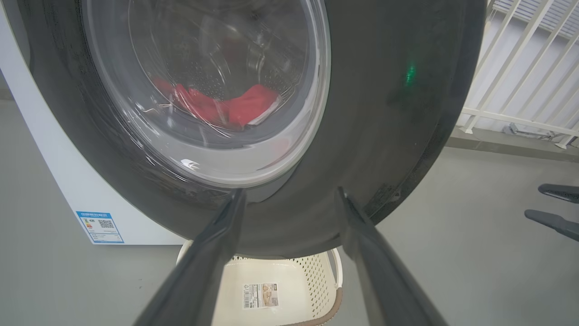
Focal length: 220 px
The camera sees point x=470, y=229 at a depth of 90.8 cm.
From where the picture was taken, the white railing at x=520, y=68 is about 124.3 cm away.
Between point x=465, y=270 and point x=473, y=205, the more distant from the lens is point x=473, y=205.
